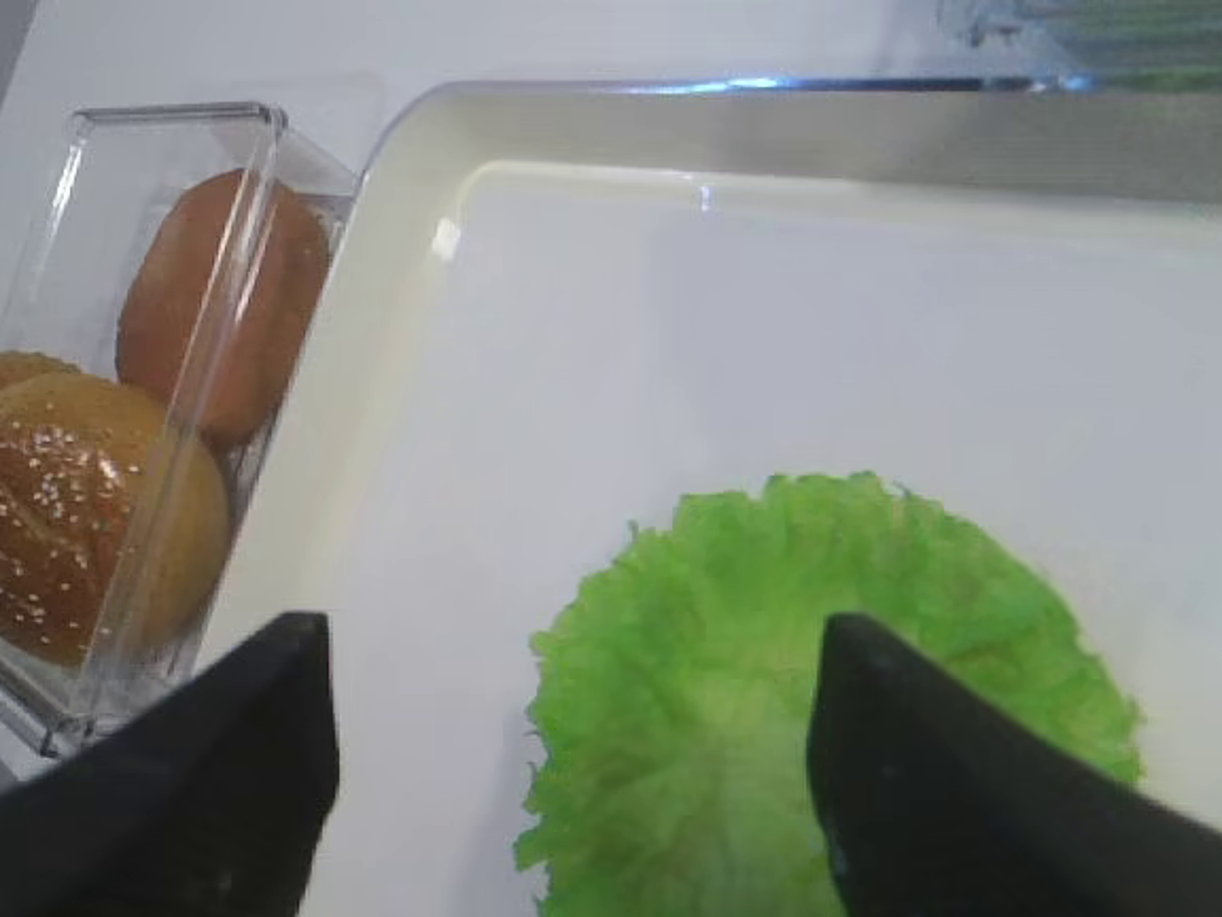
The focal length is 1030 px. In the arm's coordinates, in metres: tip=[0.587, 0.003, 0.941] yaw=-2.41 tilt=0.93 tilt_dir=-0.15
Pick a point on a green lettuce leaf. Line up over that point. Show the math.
Green lettuce leaf: at (690, 903)
Spot straight below the gripper: (910, 727)
Error right in the image ≈ -0.034 m
Error up in the image ≈ -0.031 m
Image right, in the arm's axes = (cos(yaw), sin(yaw)) = (cos(-2.41), sin(-2.41)) = (-0.744, -0.668)
Image up, in the arm's axes = (-sin(yaw), cos(yaw)) = (0.668, -0.744)
Move = error right × image right + error up × image up = -0.034 × (-0.744, -0.668) + (-0.031) × (0.668, -0.744) = (0.005, 0.046) m
Target = tip + move = (0.587, 0.003) + (0.005, 0.046) = (0.592, 0.049) m
Length of the move = √(0.005² + 0.046²) = 0.046 m
Lined up before moving (within 0.02 m)? 0.046 ≥ 0.02, so no
